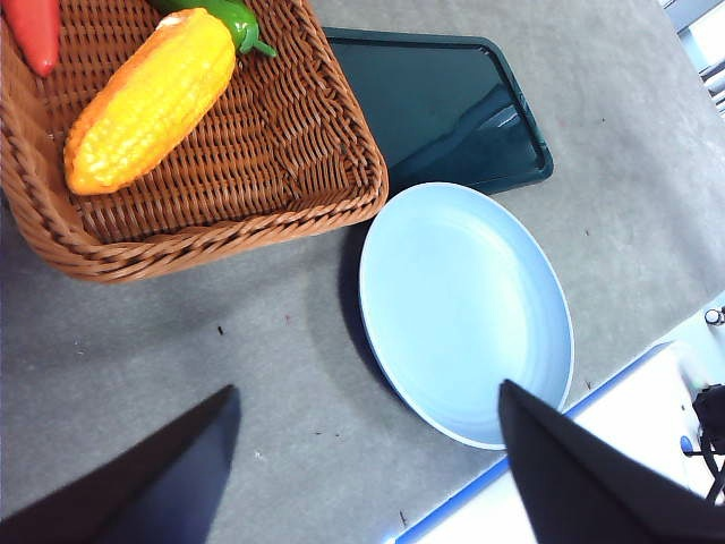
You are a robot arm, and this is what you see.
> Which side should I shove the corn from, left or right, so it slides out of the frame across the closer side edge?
right
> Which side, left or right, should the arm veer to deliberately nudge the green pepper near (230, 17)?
left
